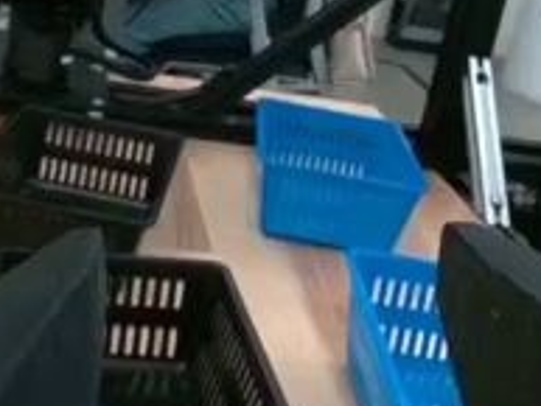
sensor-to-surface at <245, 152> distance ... 777 millimetres
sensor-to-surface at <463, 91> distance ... 791 millimetres
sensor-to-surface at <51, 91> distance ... 735 millimetres
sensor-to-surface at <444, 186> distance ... 810 millimetres
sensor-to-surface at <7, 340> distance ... 74 millimetres
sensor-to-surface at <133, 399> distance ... 419 millimetres
